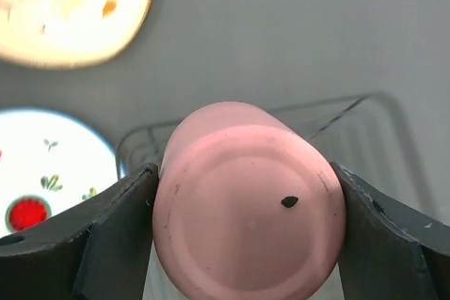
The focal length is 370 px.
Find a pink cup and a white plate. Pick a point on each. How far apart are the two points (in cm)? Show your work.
Pink cup: pixel (249, 213), depth ≈ 11.2 cm
White plate: pixel (13, 167), depth ≈ 35.6 cm
Difference across the image ≈ 22.6 cm
Depth difference = 35.6 − 11.2 = 24.4 cm
Straight-line distance = √(difference across the image² + depth difference²) = √(22.6² + 24.4²) = 33.3 cm
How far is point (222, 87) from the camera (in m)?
0.429
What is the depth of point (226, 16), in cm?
45.1
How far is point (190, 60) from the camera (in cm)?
42.8
